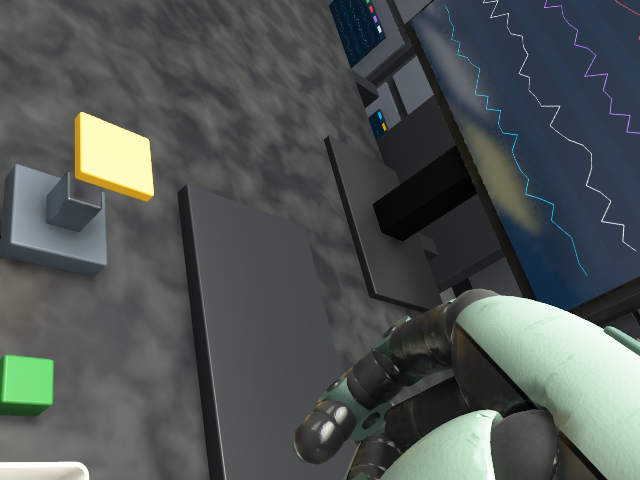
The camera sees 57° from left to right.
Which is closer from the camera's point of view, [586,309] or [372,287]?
[586,309]

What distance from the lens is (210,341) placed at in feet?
1.577

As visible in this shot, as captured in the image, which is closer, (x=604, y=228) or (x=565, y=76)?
(x=604, y=228)

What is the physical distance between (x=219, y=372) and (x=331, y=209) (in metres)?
0.347

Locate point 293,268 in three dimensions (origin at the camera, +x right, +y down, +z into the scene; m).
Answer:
(-0.027, 0.029, 0.613)

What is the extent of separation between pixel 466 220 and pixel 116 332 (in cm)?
102.1

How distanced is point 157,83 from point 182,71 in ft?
0.184

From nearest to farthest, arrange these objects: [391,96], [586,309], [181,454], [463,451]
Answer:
[463,451]
[181,454]
[586,309]
[391,96]

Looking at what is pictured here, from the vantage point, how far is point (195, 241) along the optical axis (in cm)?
52.9

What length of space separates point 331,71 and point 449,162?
1.147 feet

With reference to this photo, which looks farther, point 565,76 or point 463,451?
point 565,76

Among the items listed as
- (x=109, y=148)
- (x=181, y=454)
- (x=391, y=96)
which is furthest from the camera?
(x=391, y=96)

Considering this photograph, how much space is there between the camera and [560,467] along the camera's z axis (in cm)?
6.7

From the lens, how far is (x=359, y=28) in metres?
2.296

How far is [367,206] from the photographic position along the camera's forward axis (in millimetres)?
823

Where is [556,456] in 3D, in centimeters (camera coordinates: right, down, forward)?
(2.7, 2.5, 6.9)

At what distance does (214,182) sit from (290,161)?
0.524 ft

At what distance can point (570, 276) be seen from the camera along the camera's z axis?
600mm

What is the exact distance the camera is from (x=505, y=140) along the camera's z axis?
692 mm

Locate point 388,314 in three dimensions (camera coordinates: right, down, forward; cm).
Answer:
(8.5, 9.3, 73.9)

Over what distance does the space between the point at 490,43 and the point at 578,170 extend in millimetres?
218

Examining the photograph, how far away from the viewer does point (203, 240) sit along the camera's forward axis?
53.7 cm

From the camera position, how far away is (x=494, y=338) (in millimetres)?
95
